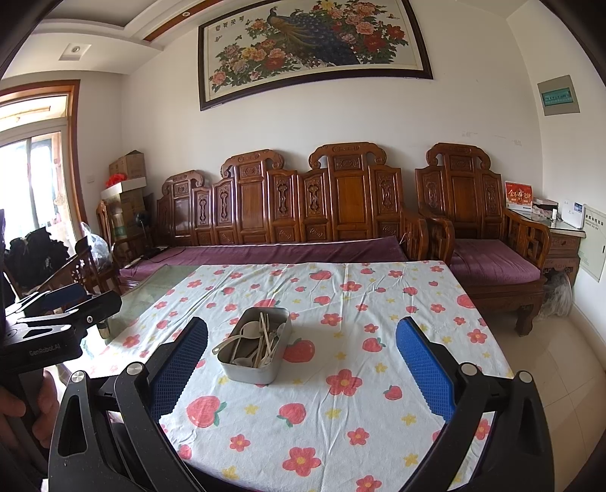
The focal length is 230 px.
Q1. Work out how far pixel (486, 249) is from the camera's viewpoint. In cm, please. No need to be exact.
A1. Pixel (486, 249) sits about 105cm away.

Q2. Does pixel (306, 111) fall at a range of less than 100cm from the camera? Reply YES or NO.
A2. NO

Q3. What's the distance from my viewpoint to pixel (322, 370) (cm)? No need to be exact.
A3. The depth is 44cm.

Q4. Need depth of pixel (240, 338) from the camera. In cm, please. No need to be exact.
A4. Roughly 53cm.

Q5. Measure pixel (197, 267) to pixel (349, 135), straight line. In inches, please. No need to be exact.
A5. Approximately 49in.

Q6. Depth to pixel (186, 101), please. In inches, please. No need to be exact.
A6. Close to 61in.

